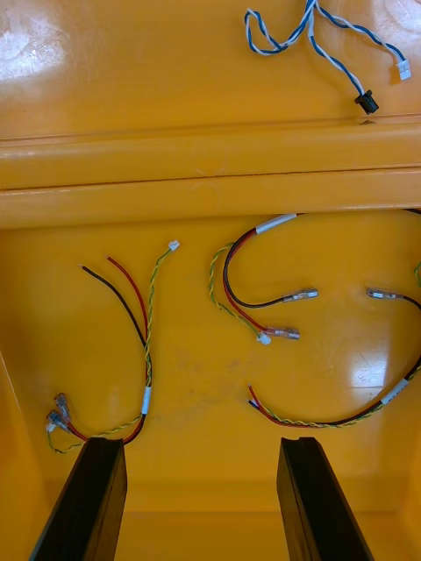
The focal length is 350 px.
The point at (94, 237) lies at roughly 20.6 cm from the camera.
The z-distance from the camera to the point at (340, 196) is 13.2 cm.
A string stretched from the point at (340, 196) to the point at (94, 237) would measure 13.9 cm.
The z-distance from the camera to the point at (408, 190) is 13.1 cm.
